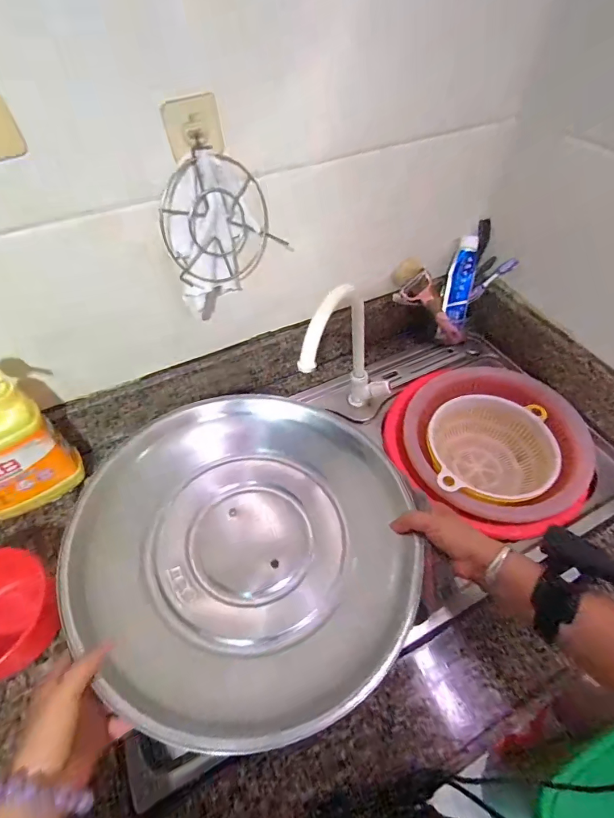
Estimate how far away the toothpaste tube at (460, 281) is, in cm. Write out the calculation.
Edge pixels: (469, 235), (452, 322)
Actual size ~ 17.0 cm
Size in pixels = sqrt((469 - 452)**2 + (322 - 235)**2) = 89 px
Focal length ~ 400 px
Distance = focal length * actual size / size in pixels = 400 * 17.0 / 89 = 76.4 cm
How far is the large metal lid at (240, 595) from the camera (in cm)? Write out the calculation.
Edge pixels: (57, 574), (424, 574)
Actual size ~ 45.6 cm
Size in pixels = 424 - 57 = 367 px
Distance = focal length * actual size / size in pixels = 400 * 45.6 / 367 = 49.7 cm
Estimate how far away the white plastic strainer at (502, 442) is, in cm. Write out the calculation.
Edge pixels: (427, 449), (559, 449)
Actual size ~ 22.7 cm
Size in pixels = 559 - 427 = 132 px
Distance = focal length * actual size / size in pixels = 400 * 22.7 / 132 = 68.8 cm
